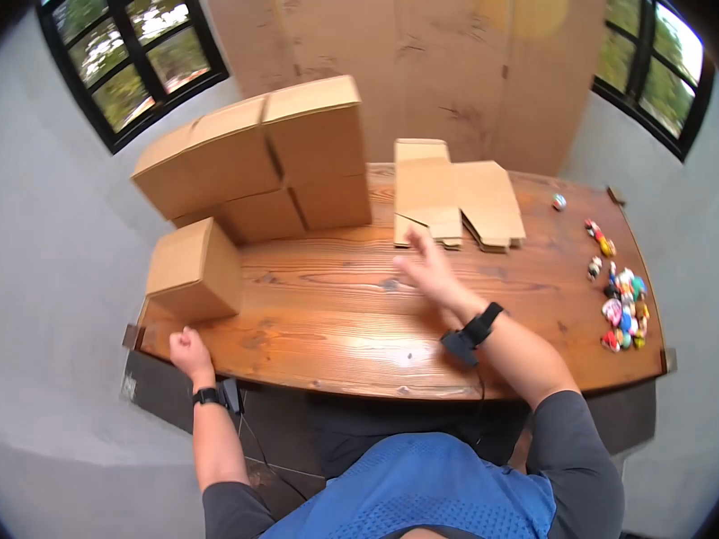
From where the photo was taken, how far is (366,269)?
57.4 centimetres

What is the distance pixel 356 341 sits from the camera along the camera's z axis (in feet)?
1.608

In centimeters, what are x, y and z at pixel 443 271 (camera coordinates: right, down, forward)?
(12.5, 0.2, 39.9)

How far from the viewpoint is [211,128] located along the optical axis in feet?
1.319

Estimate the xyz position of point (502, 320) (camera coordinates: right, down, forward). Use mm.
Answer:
(208, 72, 357)

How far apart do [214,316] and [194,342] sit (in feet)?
0.292

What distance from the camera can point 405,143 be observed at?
29.96 inches

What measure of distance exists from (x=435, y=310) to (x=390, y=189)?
332mm

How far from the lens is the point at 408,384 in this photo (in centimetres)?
43.9

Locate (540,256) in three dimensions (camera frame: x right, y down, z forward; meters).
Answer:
(0.407, -0.034, 0.525)

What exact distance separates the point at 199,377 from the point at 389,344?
14.37 inches

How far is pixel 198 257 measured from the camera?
44.1cm

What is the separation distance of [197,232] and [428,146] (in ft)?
2.148

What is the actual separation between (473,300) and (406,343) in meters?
0.159

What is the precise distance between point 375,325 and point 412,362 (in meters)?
0.098

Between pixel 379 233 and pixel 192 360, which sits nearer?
pixel 192 360

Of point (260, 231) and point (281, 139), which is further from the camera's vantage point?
point (260, 231)

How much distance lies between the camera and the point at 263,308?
1.797 ft

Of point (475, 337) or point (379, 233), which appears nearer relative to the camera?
point (475, 337)

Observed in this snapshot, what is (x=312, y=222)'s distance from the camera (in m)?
0.613

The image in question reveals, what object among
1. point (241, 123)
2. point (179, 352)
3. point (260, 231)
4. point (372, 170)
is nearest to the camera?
point (241, 123)

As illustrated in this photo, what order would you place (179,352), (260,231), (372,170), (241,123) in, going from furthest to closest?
(372,170), (260,231), (179,352), (241,123)

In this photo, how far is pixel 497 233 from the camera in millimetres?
536
